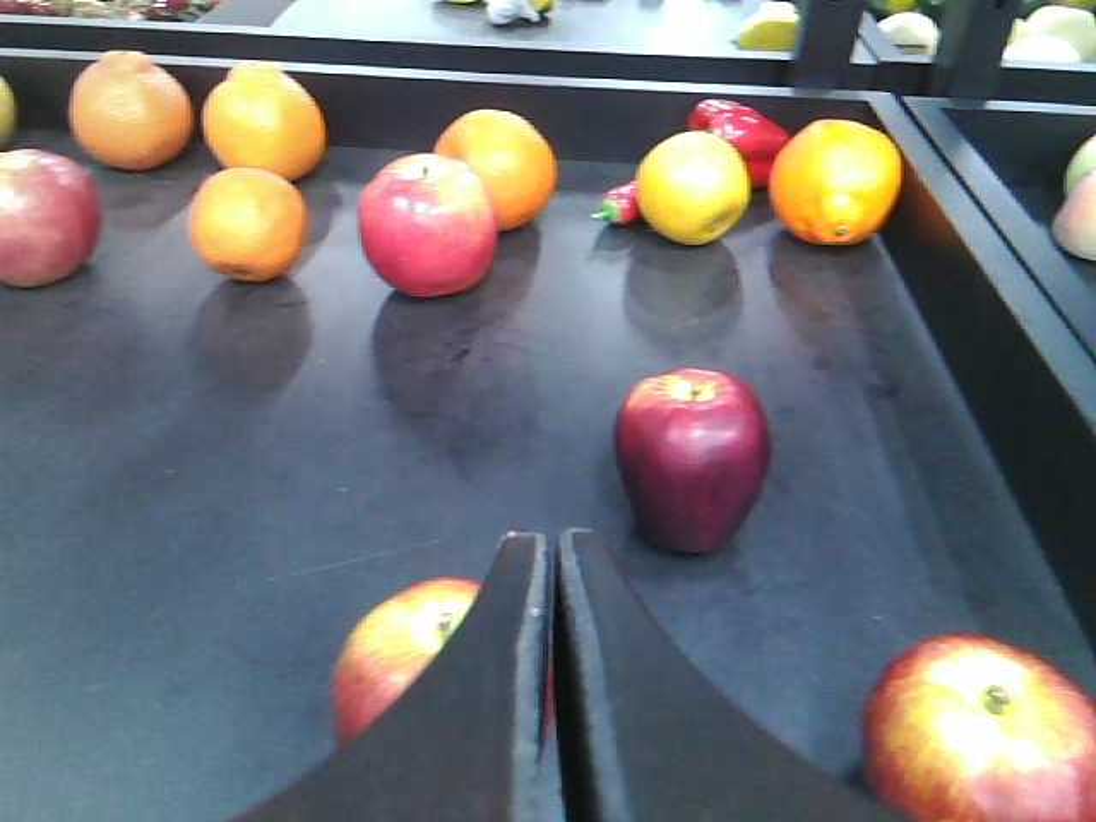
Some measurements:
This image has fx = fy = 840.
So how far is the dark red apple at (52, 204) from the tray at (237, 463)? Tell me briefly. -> roughly 25.9 centimetres
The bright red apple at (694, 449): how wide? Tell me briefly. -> About 7.0 centimetres, judging by the image.
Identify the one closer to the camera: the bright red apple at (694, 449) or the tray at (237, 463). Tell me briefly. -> The bright red apple is closer to the camera.
